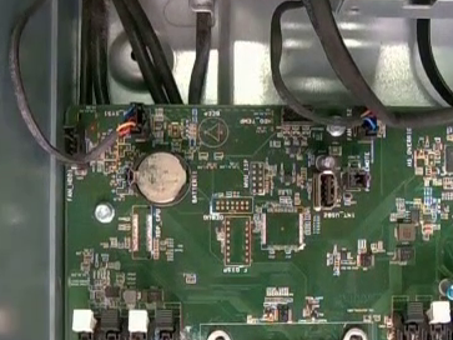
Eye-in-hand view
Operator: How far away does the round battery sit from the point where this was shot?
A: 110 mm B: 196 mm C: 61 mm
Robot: B
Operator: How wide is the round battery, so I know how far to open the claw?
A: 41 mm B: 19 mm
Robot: B
